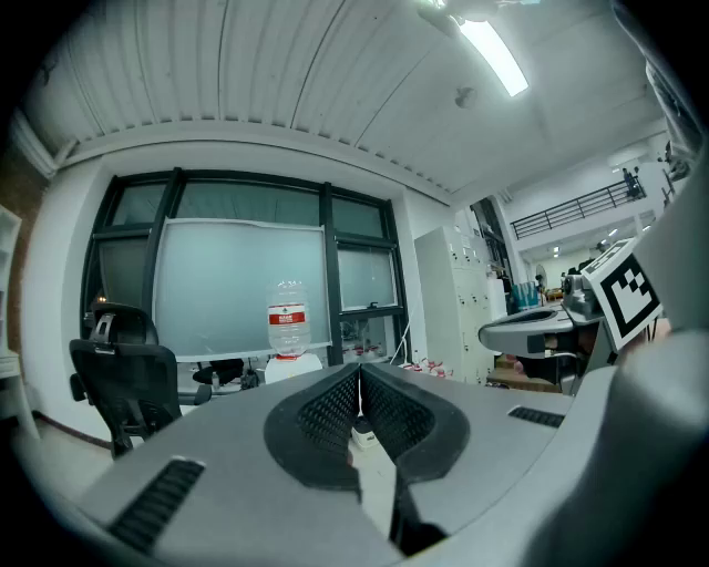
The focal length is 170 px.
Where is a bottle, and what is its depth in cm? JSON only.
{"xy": [286, 327], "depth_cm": 78.5}
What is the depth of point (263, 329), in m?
1.268
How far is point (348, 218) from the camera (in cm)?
187.6
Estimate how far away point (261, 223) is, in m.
1.372
